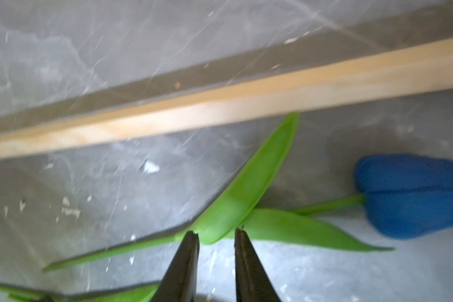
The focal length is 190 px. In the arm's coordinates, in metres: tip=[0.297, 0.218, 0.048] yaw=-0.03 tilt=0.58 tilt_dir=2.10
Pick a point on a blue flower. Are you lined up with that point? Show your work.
Blue flower: at (418, 202)
Spot straight below the gripper: (228, 217)
Error right in the picture ≈ 0.093 m
Error up in the picture ≈ 0.019 m
Picture right, in the arm's axes = (cos(yaw), sin(yaw)) = (cos(-0.03), sin(-0.03)) = (1.000, -0.030)
Picture up, in the arm's axes = (-sin(yaw), cos(yaw)) = (0.030, 1.000)
Move = error right * picture right + error up * picture up = 0.093 * (1.000, -0.030) + 0.019 * (0.030, 1.000) = (0.094, 0.016) m
Target = tip + move = (0.297, 0.218) + (0.094, 0.016) = (0.391, 0.234) m
Length of the move = sqrt(0.094^2 + 0.016^2) = 0.095 m
Lined up (within 0.02 m)? 0.095 >= 0.02, so no
